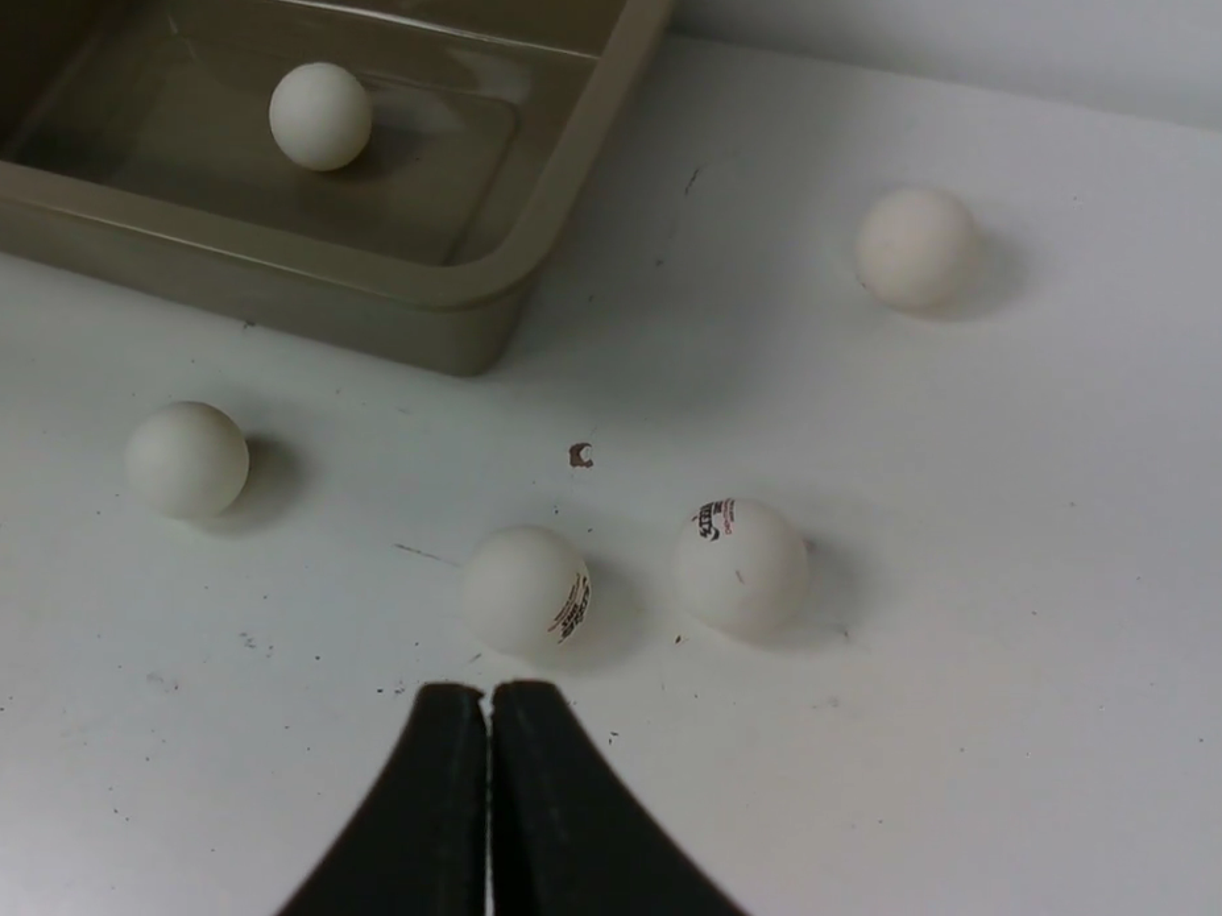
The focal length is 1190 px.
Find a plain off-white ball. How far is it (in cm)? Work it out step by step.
Location: (920, 235)
Edges: (918, 189), (918, 309)
Span in pixels = 309 − 189 = 120 px
Physical span ≈ 3.9 cm
Distance from the camera = focal length × physical span ÷ span in pixels = 1190 × 3.9 ÷ 120 = 38.7 cm
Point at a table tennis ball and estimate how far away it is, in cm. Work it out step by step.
Location: (322, 107)
Edges: (320, 63), (320, 170)
Span in pixels = 170 − 63 = 107 px
Physical span ≈ 4.0 cm
Distance from the camera = focal length × physical span ÷ span in pixels = 1190 × 4.0 ÷ 107 = 44.5 cm
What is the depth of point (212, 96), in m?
0.514
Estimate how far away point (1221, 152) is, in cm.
43.8
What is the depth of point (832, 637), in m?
0.365
